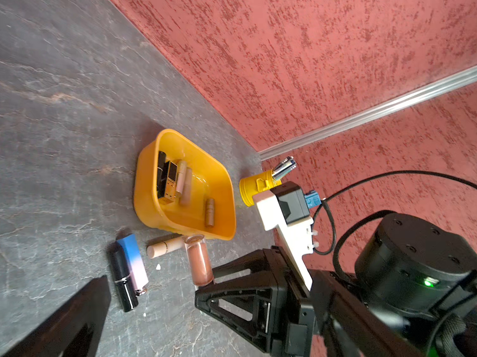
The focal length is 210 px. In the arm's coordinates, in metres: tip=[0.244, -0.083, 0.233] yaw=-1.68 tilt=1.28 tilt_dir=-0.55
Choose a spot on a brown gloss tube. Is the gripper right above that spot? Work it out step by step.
Brown gloss tube: pixel (197, 251)
Where the gripper would land: (15, 302)
Error right in the picture ≈ 0.091 m
Error up in the picture ≈ 0.041 m
Picture right, in the arm's axes = (cos(yaw), sin(yaw)) = (cos(-1.68), sin(-1.68)) = (-0.109, -0.994)
Picture up, in the arm's axes = (-sin(yaw), cos(yaw)) = (0.994, -0.109)
Move = error right × picture right + error up × picture up = 0.091 × (-0.109, -0.994) + 0.041 × (0.994, -0.109) = (0.031, -0.095) m
Goal = tip + move = (0.244, -0.083) + (0.031, -0.095) = (0.275, -0.178) m
Length of the move = √(0.031² + (-0.095)²) = 0.100 m
Lined up (within 0.02 m)? 0.100 ≥ 0.02, so no
